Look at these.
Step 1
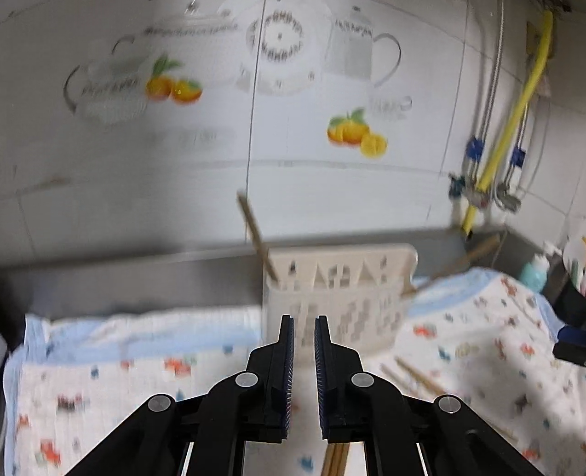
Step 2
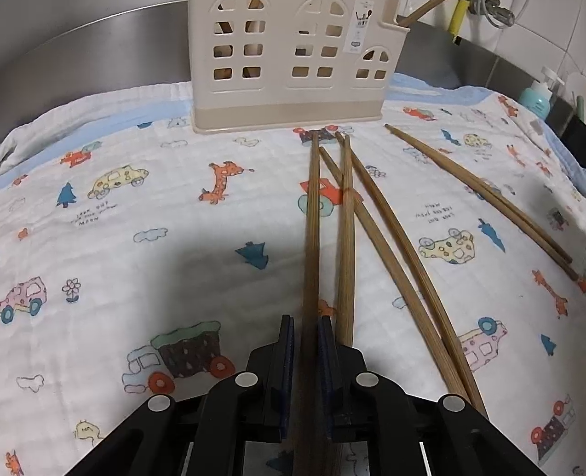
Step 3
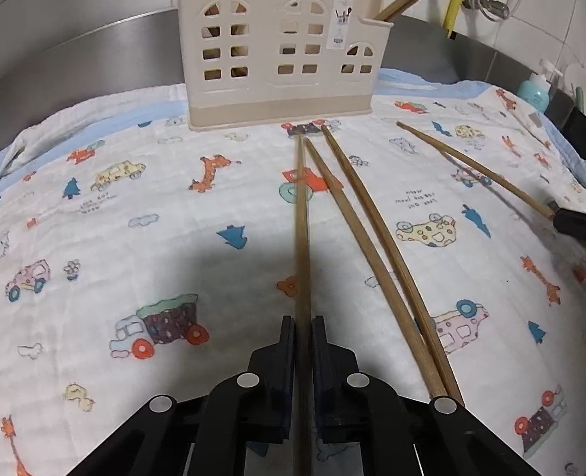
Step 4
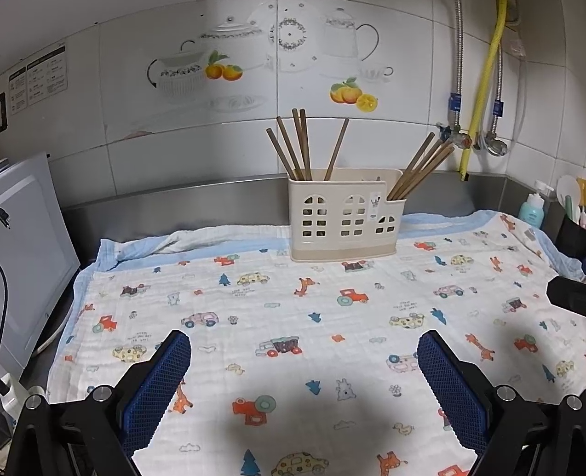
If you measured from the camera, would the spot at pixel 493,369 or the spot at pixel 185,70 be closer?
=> spot at pixel 493,369
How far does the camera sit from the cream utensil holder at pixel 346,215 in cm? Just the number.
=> 43.9
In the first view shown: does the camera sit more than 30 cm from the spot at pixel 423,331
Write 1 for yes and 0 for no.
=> 1
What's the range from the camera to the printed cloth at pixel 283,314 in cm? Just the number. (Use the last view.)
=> 37.0
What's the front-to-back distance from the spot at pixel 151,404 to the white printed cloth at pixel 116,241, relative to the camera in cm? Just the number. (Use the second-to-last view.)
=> 9.1
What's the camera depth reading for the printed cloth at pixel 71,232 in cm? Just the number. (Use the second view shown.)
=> 14.5
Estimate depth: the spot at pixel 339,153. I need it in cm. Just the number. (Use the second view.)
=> 21.9
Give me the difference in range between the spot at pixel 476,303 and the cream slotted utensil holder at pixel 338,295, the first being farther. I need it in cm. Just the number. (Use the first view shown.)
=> 19.8
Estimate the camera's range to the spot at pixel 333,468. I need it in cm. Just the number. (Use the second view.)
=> 8.7
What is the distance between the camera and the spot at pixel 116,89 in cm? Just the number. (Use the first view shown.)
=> 24.1
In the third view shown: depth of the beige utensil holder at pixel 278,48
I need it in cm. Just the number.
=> 19.5
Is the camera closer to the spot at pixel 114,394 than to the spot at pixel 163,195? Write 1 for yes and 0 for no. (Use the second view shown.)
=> 1
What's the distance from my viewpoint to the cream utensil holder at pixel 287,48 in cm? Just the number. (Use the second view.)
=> 18.2
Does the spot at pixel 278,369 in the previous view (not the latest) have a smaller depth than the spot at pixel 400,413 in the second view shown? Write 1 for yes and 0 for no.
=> 0
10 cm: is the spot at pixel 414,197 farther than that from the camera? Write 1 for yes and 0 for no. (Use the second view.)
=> 1
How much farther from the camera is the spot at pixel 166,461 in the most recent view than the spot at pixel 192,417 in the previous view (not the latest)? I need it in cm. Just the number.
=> 12.1
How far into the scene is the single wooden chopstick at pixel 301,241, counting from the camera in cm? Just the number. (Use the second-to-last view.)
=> 16.3
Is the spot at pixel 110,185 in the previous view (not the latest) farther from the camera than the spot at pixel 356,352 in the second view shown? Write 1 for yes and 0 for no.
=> 1
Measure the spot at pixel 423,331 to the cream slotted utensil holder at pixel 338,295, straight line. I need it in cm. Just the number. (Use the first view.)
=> 23.3
